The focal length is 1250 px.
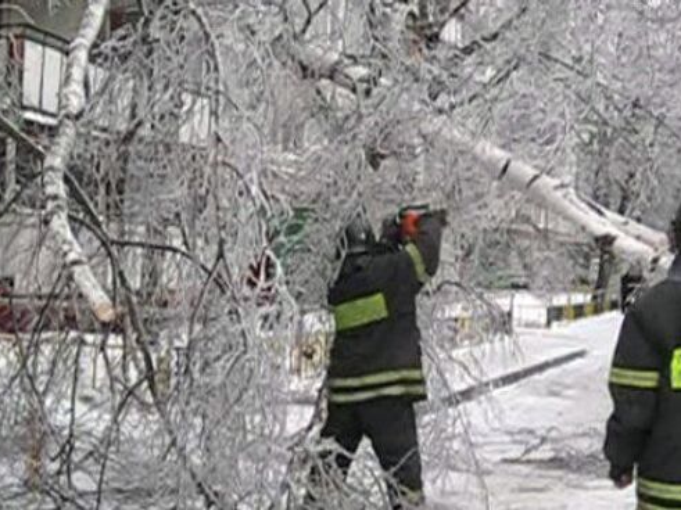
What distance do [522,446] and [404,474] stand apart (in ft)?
15.6

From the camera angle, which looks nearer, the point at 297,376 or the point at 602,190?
the point at 297,376

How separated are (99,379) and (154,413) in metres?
1.06

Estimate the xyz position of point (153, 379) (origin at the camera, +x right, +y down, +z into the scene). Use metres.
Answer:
(-0.72, 0.47, 4.81)

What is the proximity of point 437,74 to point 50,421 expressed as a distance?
9.76ft

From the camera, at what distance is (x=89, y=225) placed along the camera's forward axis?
518cm

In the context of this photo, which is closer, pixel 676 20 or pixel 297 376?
pixel 297 376

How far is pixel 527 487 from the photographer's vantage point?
897 centimetres

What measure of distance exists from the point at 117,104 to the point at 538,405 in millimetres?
9316

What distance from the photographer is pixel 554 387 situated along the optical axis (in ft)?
51.7

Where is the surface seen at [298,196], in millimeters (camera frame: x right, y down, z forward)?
(-224, -317, 6750)

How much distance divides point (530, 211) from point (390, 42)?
1.84 metres

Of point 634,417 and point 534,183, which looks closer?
point 634,417

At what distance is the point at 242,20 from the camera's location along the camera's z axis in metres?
5.45

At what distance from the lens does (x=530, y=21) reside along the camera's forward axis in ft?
25.7

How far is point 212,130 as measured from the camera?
4713 mm

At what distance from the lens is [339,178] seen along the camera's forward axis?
6784mm

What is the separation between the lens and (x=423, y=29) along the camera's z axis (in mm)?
7587

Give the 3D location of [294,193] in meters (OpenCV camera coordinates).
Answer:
(-0.24, -0.33, 6.68)

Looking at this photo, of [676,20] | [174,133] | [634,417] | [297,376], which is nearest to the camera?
[634,417]

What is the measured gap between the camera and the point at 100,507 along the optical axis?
19.3ft

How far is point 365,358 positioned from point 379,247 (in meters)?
0.61

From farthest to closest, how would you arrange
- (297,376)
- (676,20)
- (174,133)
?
1. (676,20)
2. (297,376)
3. (174,133)
